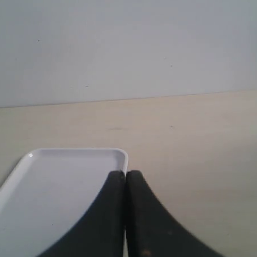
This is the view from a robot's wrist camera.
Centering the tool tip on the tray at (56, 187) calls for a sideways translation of 10.4 cm to the left.
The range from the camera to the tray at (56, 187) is 44.6 cm.
